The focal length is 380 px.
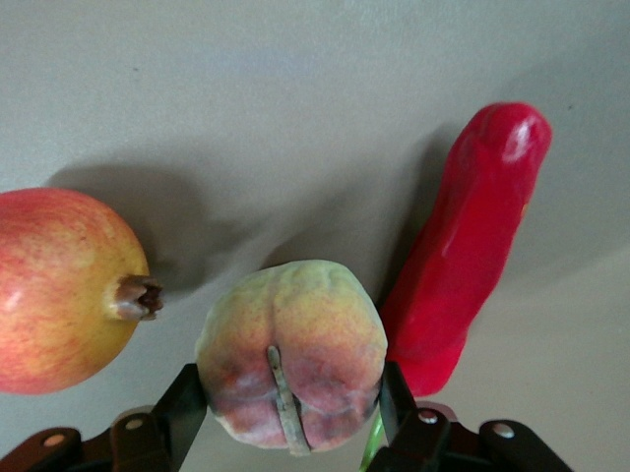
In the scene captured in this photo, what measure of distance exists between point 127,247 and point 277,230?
61mm

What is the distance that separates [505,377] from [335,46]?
0.185m

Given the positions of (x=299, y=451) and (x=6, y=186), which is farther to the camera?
(x=6, y=186)

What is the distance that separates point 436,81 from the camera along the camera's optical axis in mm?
151

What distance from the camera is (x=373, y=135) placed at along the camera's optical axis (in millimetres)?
158

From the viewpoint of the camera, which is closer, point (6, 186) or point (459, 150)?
point (459, 150)

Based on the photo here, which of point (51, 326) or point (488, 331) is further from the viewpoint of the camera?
point (488, 331)

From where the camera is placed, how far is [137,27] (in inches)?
5.62

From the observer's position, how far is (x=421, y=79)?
0.493 ft

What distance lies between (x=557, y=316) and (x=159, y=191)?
0.200 metres

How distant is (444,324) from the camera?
15.1 centimetres

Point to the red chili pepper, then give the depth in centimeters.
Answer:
[472, 247], 13.7 centimeters

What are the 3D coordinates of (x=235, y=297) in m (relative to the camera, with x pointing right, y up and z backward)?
(-0.030, -0.022, -0.139)

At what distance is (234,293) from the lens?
14.1cm

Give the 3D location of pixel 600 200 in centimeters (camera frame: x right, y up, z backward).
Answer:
(12.7, 1.7, -16.8)

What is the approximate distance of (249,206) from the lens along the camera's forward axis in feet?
0.552

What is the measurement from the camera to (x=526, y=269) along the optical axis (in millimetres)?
181

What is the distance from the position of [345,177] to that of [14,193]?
0.121 meters
